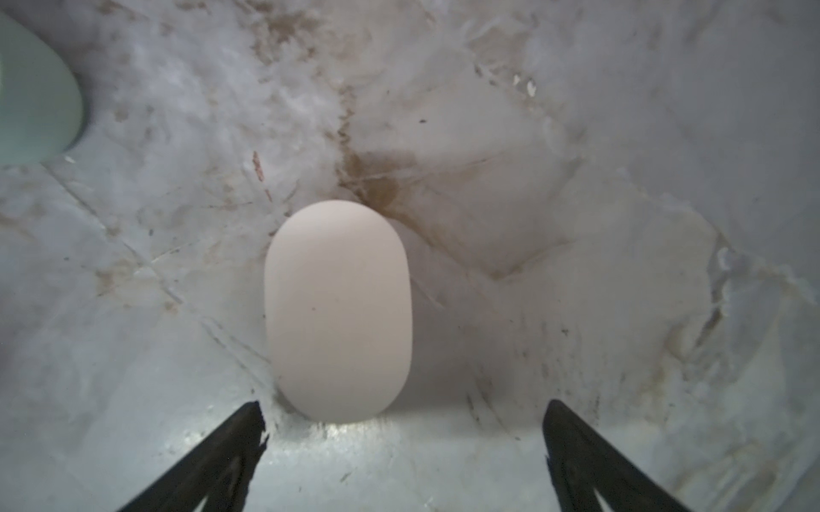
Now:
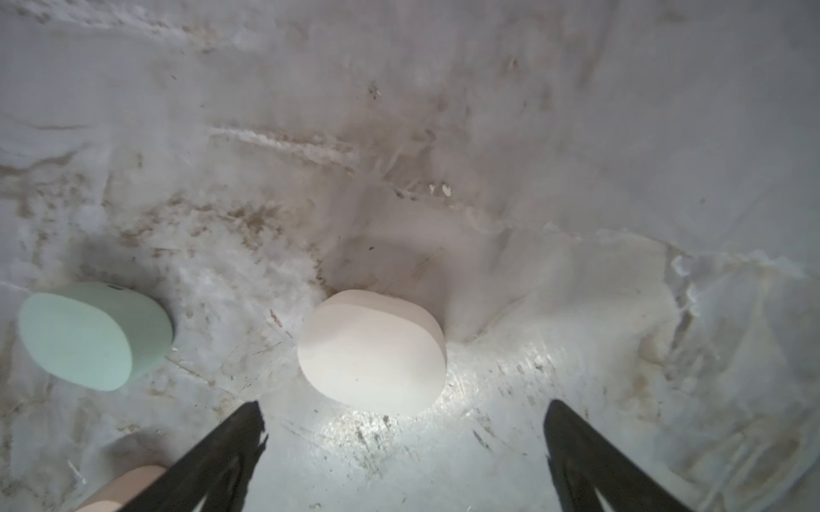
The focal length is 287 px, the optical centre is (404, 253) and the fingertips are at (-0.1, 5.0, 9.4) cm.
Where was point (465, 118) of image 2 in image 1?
[575, 20]
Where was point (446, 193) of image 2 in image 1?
[530, 91]
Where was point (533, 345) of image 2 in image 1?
[566, 303]
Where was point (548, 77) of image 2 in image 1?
[662, 18]
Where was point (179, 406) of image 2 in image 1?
[35, 253]
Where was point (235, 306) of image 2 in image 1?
[202, 129]
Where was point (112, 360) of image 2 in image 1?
out of view
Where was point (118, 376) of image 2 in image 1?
out of view
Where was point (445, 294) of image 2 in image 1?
[491, 209]
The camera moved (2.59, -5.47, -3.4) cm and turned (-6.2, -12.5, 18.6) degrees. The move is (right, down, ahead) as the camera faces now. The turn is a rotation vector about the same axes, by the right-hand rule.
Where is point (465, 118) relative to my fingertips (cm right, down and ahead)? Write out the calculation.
Match in image 1: (575, 20)
Lens distortion: small
Without the rotation = (575, 20) rotated by (6.2, 12.5, -18.6) degrees = (581, -148)
Parallax in y = -148 - 118 = -266 px
Pixels from centre = -148 - 253 = -401 px
Depth = (focal length * move down - pixels from centre * move ahead) / parallax = (287 * (-5.47) - (-401) * (-3.4)) / (-266) = (-1569.89 - 1363.4) / (-266) = -2933.29 / (-266) = 11.0 cm
Right of the camera ≈ 2.4 cm
Down from the camera ≈ -4.9 cm
Offset = (right, down, depth) - fingertips = (2.4, -4.9, 11.0) - (-0.1, 5.0, 9.4) = (2.5, -9.9, 1.6) cm
If I closed now, would that point be between the fingertips? no
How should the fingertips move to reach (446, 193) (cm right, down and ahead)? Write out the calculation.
Match in image 1: (530, 91)
Lens distortion: small
Without the rotation = (530, 91) rotated by (6.2, 12.5, -18.6) degrees = (548, -25)
Parallax in y = -25 - 193 = -218 px
Pixels from centre = -25 - 253 = -278 px
Depth = (focal length * move down - pixels from centre * move ahead) / parallax = (287 * (-5.47) - (-278) * (-3.4)) / (-218) = (-1569.89 - 945.2) / (-218) = -2515.09 / (-218) = 11.5 cm
Right of the camera = (x - centre x) * depth / focal length = (446 - 404) * 11.5 / 287 = 1.7 cm
Down from the camera = (y - centre y) * depth / focal length = (193 - 253) * 11.5 / 287 = -2.4 cm
Offset = (right, down, depth) - fingertips = (1.7, -2.4, 11.5) - (-0.1, 5.0, 9.4) = (1.8, -7.4, 2.1) cm
If I closed now, would that point be between the fingertips? no
